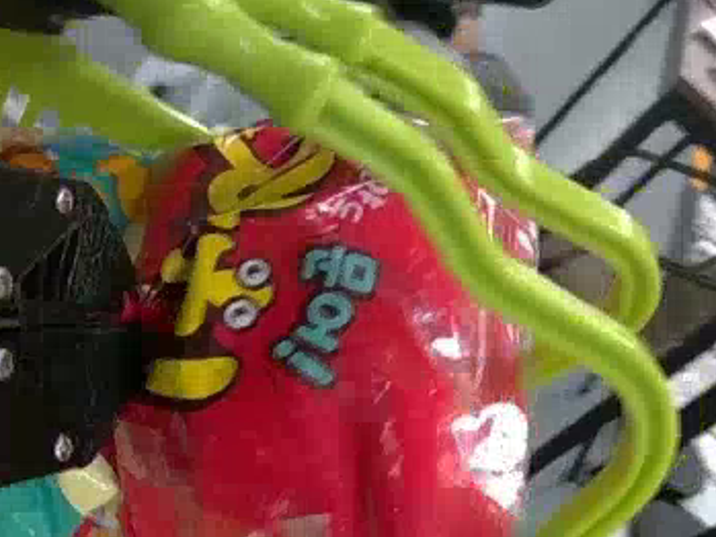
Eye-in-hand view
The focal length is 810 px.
[request] I want to know how far the spot at pixel 83,404 is from the camera. Tell me briefly.
[reply] About 153mm.
[request] In this picture, how far from the camera is the spot at pixel 48,195? Tell me briefly.
[reply] The spot at pixel 48,195 sits about 146mm away.
[request] If you measured straight from the spot at pixel 29,439 to the spot at pixel 48,195 with a ruler, what would you get? Tell me briefly.
[reply] Around 43mm, point to point.
[request] Is the spot at pixel 29,439 farther from the camera than the spot at pixel 694,11, or is it the other way around? Tell me briefly.
[reply] The spot at pixel 694,11 is further.
[request] how far away is the spot at pixel 688,29 from the camera in this shot
Tell me briefly.
[reply] Looks like 1228mm.
[request] please estimate depth for the spot at pixel 48,447
Tell me briefly.
[reply] Somewhere near 145mm.
